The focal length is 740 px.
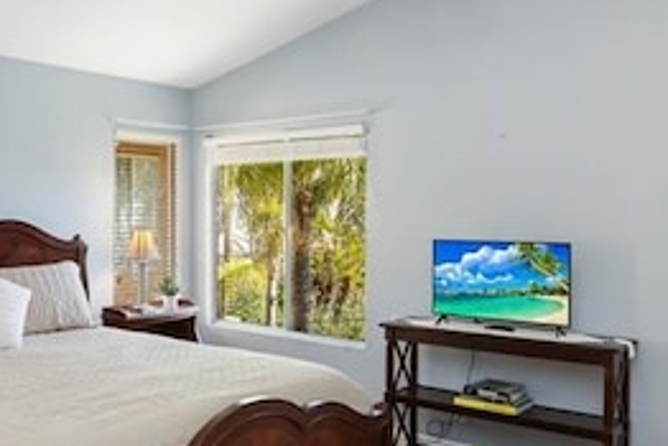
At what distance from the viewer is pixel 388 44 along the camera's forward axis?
14.7 ft

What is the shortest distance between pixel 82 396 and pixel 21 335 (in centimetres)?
118

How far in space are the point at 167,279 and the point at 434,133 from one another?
2094 mm

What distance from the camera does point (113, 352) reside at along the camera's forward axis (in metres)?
3.33

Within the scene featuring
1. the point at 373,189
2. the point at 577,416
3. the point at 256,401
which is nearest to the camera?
the point at 256,401

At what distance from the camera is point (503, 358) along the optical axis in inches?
161

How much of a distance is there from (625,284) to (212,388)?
6.99 ft

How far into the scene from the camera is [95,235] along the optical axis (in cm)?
466

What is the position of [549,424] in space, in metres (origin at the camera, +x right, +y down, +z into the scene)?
(0.96, 0.93, 3.65)

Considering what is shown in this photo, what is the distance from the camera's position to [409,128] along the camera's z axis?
4.40m

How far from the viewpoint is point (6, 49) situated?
398 cm

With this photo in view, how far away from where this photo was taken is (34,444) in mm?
1982

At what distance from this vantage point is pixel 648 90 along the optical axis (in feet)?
12.2

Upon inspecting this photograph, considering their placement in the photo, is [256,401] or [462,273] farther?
[462,273]

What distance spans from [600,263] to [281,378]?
1780 mm

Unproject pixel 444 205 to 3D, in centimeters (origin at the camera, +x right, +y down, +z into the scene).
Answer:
(59, -10, 429)

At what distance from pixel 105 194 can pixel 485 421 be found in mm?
2664

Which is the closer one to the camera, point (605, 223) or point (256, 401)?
point (256, 401)

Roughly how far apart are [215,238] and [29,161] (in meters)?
1.56

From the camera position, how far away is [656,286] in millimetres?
3721

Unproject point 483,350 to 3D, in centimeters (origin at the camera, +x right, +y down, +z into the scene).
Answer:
(70, 62, 379)

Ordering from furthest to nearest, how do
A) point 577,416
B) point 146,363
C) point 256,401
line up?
point 577,416
point 146,363
point 256,401
